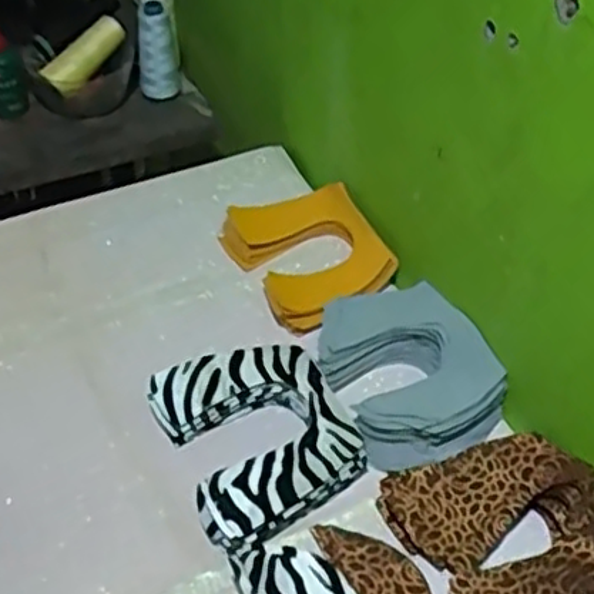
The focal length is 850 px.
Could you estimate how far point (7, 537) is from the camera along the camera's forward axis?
61.7 centimetres

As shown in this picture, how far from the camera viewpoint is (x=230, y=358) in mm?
691

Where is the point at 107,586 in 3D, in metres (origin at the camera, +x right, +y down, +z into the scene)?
(-0.128, 0.195, 0.590)

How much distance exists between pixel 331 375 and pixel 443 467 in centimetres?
12.3

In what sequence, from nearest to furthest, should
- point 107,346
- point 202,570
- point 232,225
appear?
point 202,570
point 107,346
point 232,225

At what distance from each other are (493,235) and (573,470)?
0.176 m

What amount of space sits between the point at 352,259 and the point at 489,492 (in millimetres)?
260

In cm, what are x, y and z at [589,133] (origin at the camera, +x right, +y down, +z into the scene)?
(17.2, -9.6, 49.8)

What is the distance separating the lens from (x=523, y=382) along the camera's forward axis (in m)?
0.665

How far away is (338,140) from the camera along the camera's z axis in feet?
2.726

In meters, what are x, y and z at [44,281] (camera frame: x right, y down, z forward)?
(-0.232, -0.015, 0.788)

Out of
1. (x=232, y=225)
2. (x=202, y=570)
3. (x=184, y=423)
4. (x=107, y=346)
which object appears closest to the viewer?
(x=202, y=570)

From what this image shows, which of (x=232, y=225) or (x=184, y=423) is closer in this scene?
(x=184, y=423)

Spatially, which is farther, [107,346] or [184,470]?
[107,346]

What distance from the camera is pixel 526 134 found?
54.7 centimetres

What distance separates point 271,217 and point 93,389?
0.239 metres

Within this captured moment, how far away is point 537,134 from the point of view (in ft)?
1.762

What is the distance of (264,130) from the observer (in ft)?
3.124

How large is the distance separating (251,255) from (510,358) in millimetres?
267

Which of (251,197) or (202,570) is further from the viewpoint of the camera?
(251,197)

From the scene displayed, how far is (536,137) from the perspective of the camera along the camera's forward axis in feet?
1.771

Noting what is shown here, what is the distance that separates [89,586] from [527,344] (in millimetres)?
358

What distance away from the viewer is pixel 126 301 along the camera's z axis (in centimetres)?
77.9
